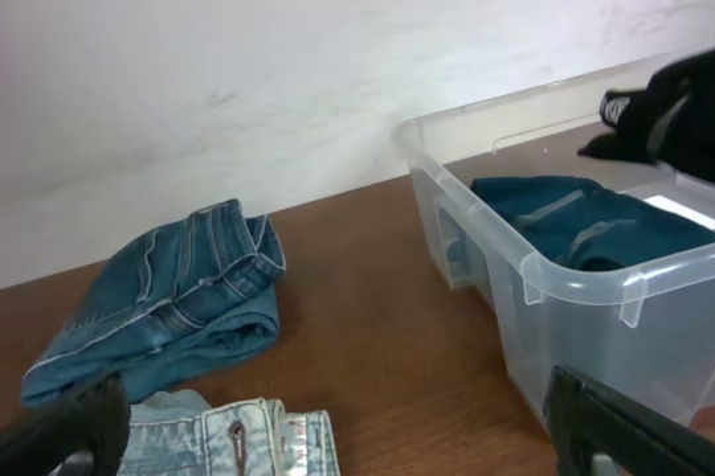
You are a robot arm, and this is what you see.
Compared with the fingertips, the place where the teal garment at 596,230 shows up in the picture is higher.
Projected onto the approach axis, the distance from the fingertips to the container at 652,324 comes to 0.078 metres.
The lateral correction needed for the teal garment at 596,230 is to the right.
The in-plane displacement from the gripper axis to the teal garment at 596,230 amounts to 0.167 metres to the right and 0.046 metres down.
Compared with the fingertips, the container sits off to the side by 0.135 metres to the right.
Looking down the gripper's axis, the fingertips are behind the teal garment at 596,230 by 0.183 metres.
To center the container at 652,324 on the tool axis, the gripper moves 0.135 metres to the right and 0.041 metres down.
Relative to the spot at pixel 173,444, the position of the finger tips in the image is higher.
